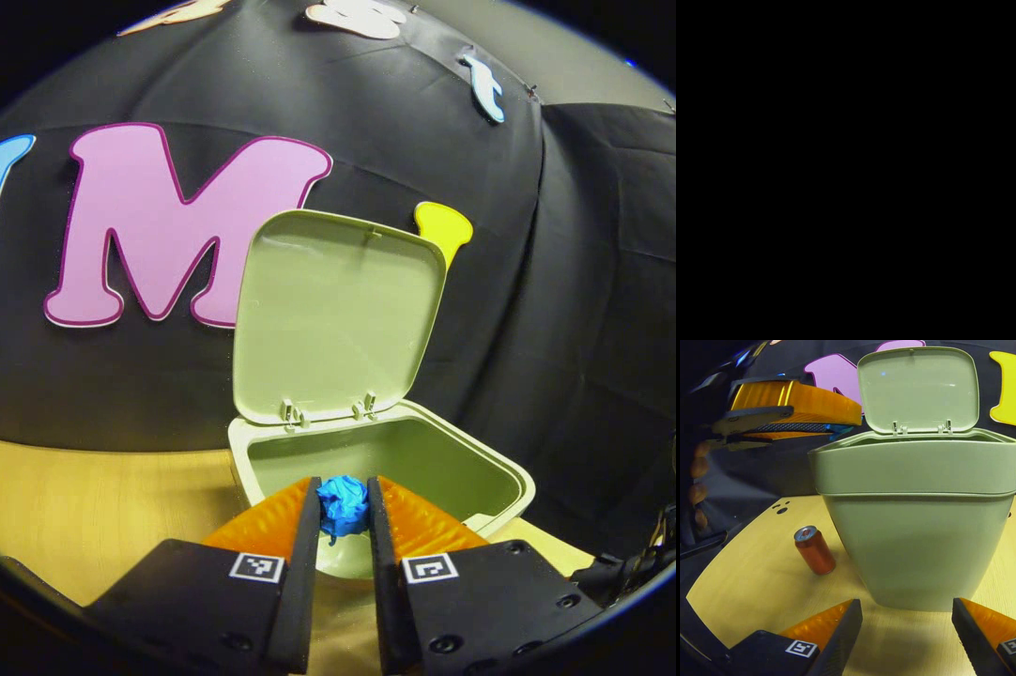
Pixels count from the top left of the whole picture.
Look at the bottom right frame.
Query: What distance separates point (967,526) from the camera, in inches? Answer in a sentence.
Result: Point (967,526) has a depth from the camera of 5.0 inches.
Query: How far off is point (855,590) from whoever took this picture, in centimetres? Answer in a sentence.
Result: Measured from the camera, point (855,590) is 33.8 centimetres away.
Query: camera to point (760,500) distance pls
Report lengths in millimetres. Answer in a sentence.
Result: The distance between the lens and point (760,500) is 906 millimetres.
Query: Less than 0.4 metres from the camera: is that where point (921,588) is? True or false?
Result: True.
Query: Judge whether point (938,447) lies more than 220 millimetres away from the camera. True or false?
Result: False.
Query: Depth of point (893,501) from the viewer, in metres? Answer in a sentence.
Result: Seen from the camera, point (893,501) lies at a depth of 0.146 metres.
